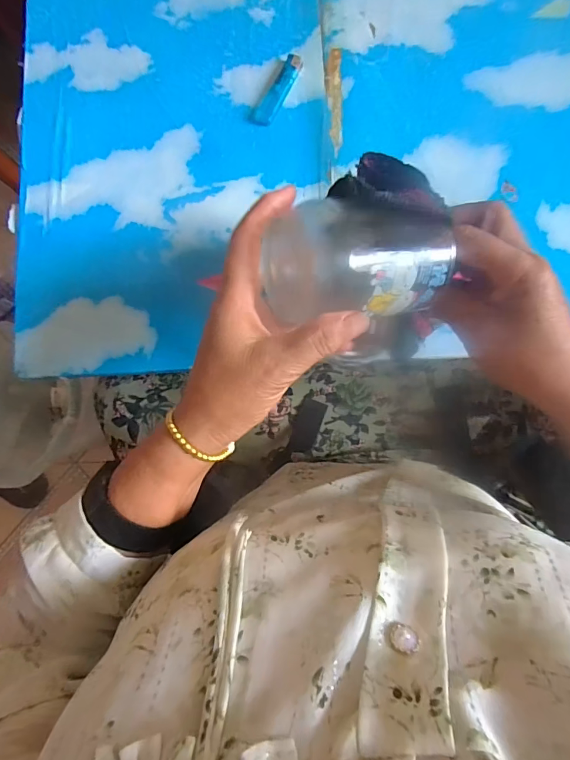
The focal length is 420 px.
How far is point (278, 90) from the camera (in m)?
0.44
